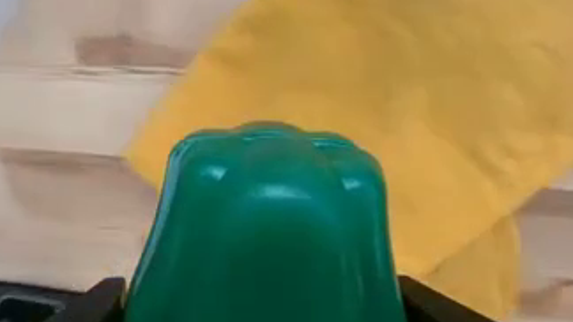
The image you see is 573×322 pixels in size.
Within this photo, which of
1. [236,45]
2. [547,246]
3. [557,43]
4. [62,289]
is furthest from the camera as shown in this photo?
[62,289]

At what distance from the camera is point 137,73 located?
0.785 ft

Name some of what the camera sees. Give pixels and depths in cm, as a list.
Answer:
- yellow cloth (517, 62): 20.1 cm
- green toy pepper (264, 275): 7.7 cm

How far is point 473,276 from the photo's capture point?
0.841 feet

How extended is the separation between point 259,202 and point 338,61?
0.145 meters

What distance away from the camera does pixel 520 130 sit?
21.2 cm

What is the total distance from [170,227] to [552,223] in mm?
207

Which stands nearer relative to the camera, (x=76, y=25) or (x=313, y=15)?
(x=313, y=15)

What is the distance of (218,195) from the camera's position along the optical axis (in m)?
0.078

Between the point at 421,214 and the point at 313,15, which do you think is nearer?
the point at 313,15

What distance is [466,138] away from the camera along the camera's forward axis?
0.216 metres

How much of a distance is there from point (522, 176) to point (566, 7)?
5.9cm

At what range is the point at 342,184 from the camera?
0.081m

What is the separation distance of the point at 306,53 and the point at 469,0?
56 mm

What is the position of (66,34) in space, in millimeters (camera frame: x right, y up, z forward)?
(-92, 53, 235)

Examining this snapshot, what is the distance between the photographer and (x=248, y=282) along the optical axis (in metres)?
0.077

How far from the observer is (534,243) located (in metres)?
0.253

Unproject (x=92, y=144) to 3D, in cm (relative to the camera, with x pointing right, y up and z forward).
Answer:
(-9.2, 0.8, 26.3)
